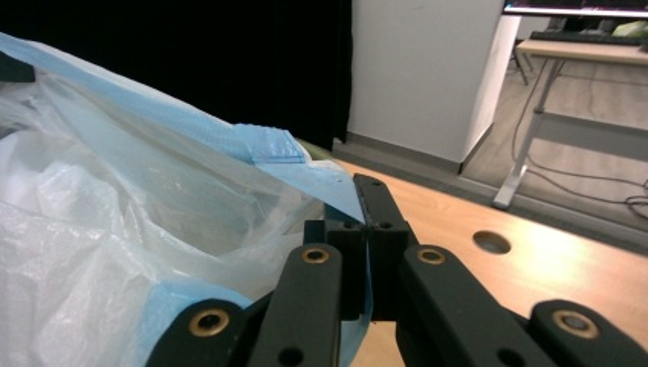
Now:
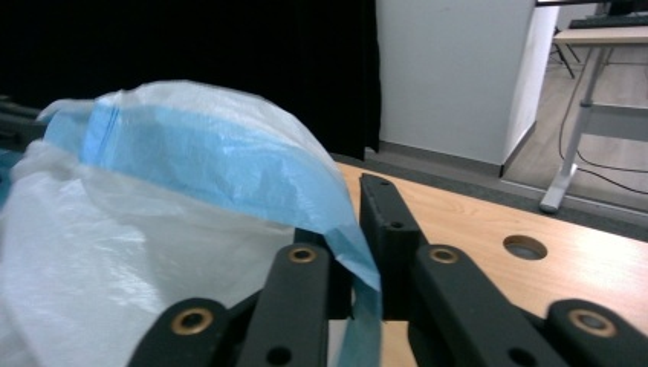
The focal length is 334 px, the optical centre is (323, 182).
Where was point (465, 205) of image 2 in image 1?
[438, 201]
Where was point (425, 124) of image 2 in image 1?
[392, 119]
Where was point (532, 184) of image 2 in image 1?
[487, 182]
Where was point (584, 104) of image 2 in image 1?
[537, 111]
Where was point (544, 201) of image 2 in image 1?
[497, 198]
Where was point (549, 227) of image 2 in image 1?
[512, 224]
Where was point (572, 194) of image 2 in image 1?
[521, 193]
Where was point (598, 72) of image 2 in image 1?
[550, 82]
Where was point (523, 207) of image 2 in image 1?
[478, 203]
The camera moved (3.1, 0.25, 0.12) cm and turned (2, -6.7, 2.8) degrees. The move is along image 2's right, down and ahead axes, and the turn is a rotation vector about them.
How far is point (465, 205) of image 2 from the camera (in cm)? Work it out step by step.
Same point in image 1: (438, 201)
Lens distortion: small
With the camera's turn undone = (438, 201) rotated by (-2, 6.7, -2.8) degrees = (485, 207)
Shift in x = 485 - 465 = 20 px
Pixels from centre = 485 - 323 = 162 px
Depth = (focal length · move right - pixels from centre · move ahead) / shift = (334 · 3.1 - 162 · 0.12) / 20 = (1035.4 - 19.44) / 20 = 1015.96 / 20 = 50.8 cm
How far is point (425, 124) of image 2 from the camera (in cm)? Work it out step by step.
Same point in image 1: (392, 119)
Lens distortion: small
With the camera's turn undone = (392, 119) rotated by (-2, 6.7, -2.8) degrees = (430, 125)
Shift in x = 430 - 425 = 5 px, too small to triangulate
Depth by eye ≈ 188.1 cm
